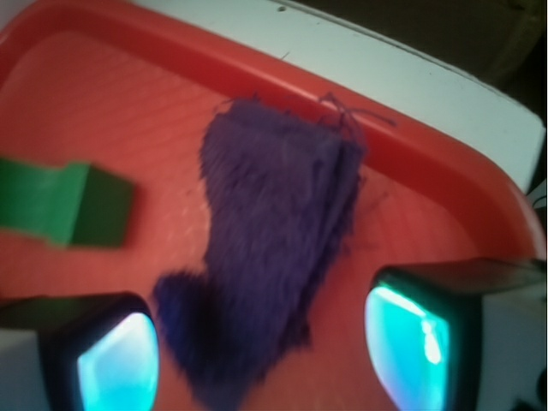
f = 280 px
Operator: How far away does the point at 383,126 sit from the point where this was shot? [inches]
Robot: It's roughly 4.0 in from the lens.
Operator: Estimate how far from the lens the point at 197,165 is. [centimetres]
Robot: That's 12.2 cm.
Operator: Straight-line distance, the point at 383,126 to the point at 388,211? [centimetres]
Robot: Estimated: 3.2 cm.
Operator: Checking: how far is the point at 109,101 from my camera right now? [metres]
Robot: 0.135 m from the camera.
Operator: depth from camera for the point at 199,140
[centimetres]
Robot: I'd say 12.4 cm.
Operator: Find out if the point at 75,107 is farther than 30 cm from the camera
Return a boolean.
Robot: false
